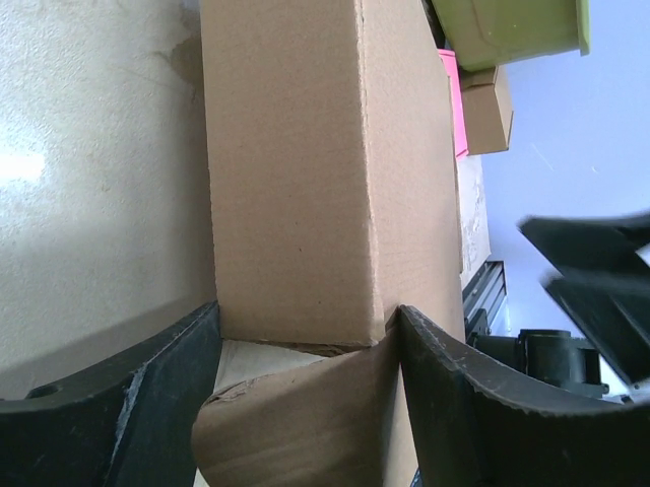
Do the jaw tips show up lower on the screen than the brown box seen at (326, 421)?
no
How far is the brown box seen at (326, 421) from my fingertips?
4.5 cm
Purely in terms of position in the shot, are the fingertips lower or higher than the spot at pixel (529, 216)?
lower
